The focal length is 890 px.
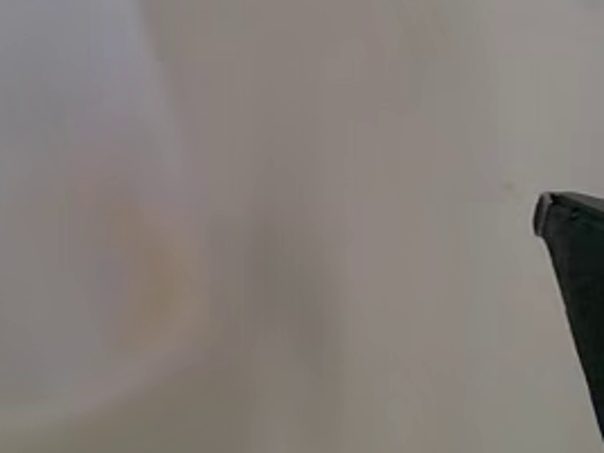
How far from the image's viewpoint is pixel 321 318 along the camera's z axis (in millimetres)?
209

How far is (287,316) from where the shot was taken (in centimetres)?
20.9

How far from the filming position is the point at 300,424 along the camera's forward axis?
0.617ft

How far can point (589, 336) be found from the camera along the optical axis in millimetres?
96

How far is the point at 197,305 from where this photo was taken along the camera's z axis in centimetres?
20.9
